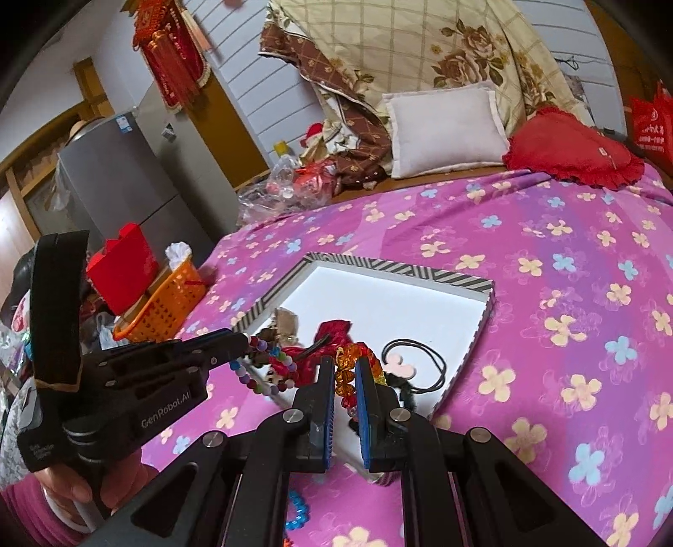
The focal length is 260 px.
1. Straight-line distance, the point at (x=120, y=304) to the point at (x=281, y=313)? Use cm. Roughly is fine. Spell it out.
Forty-eight centimetres
2. Not the pixel distance, the real one: how far is the point at (x=542, y=166) from the point at (x=237, y=451)? Use cm. Roughly is fine. Spell it out.
Seventy centimetres
3. How distant is the point at (x=439, y=308) from the point at (x=296, y=411)? Use cm. Roughly is fine. Spell it out.
Twenty-five centimetres
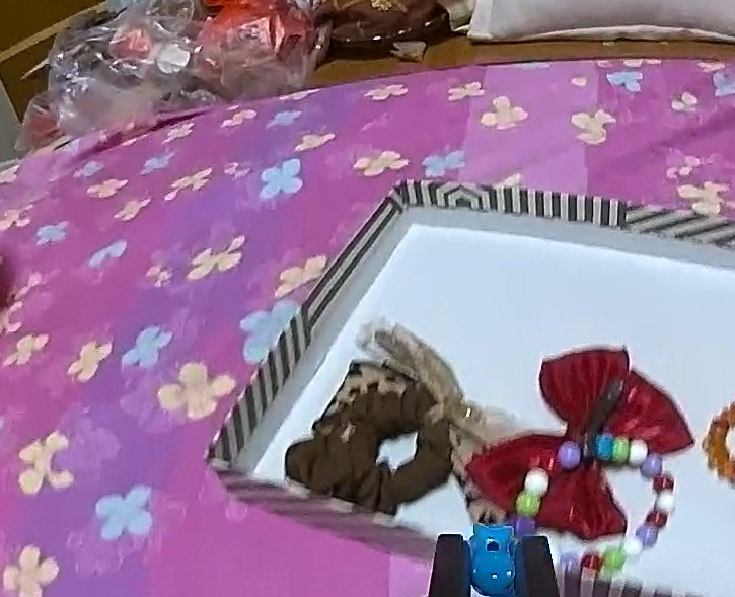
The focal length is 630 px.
4. Straight-line distance, the point at (x=486, y=120) to the point at (x=298, y=97)? Use cm. Roughly is fine. Spell it out.
Twenty-five centimetres
5. Not the pixel distance, the real one: how far is the point at (x=31, y=211) from the point at (x=711, y=147)? Use cm. Roughly is fine. Spell it out.
Sixty-six centimetres
6. How distant is the point at (x=416, y=299) from the point at (x=375, y=283)? Use cm. Roughly is fine. Spell it out.
Three centimetres
